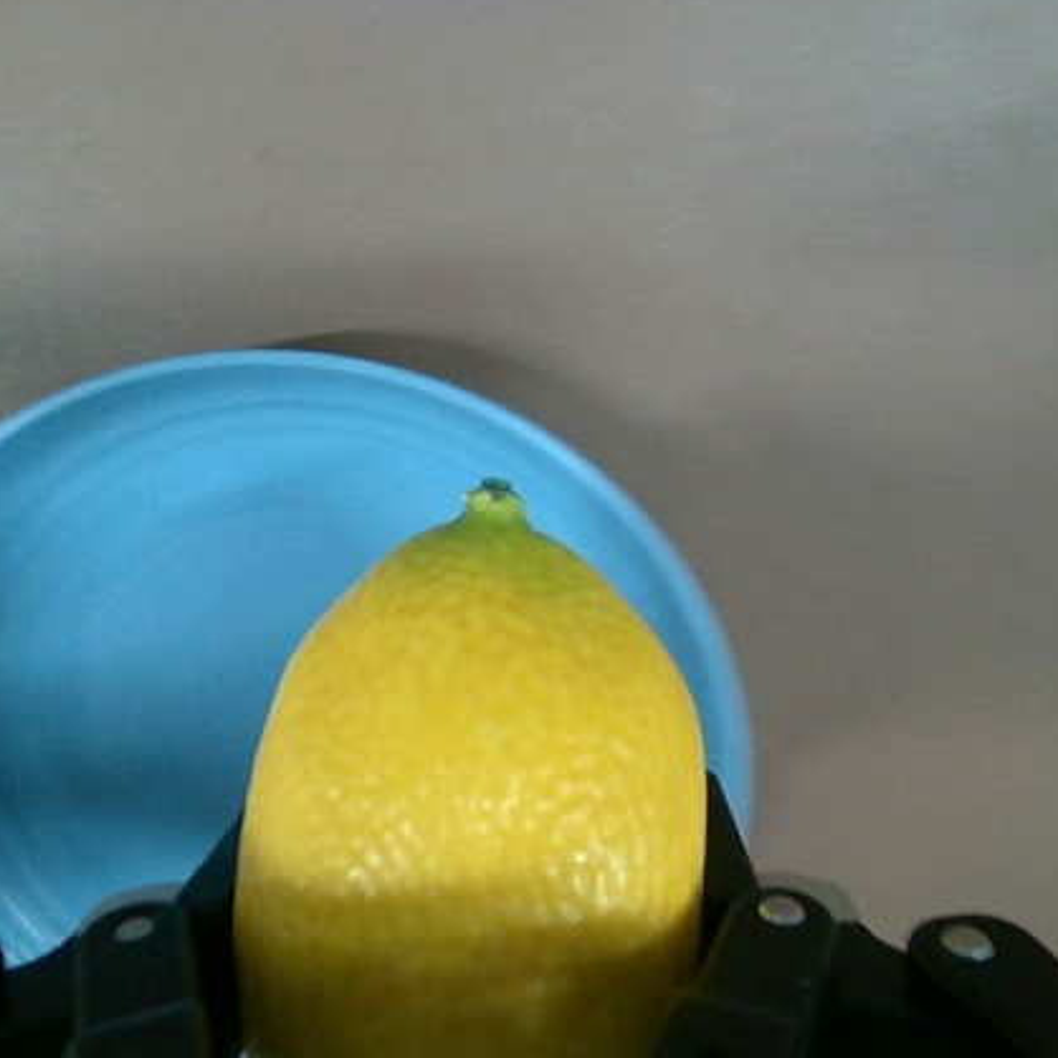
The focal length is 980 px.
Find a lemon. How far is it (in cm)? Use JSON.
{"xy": [474, 793], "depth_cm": 10.6}
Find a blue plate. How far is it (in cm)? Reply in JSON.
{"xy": [44, 631], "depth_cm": 21.2}
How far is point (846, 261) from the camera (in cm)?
21.2
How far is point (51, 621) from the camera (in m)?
0.212
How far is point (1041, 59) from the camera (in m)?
0.203
